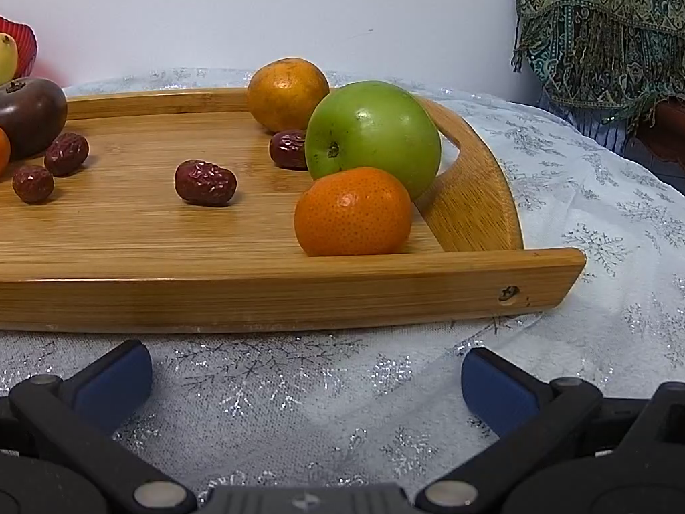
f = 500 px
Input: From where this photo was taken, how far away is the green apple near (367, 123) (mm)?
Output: Looks like 193 millimeters.
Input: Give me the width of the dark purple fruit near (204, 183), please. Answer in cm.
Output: Something like 1.9 centimeters.
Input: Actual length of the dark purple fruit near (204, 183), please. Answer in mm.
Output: close to 29 millimeters
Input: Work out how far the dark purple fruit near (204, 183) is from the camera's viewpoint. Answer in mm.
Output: 218 millimeters, roughly.
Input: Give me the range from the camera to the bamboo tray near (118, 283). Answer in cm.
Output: Somewhere near 14.5 centimeters.
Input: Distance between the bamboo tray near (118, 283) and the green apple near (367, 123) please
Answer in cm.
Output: roughly 11.1 centimeters
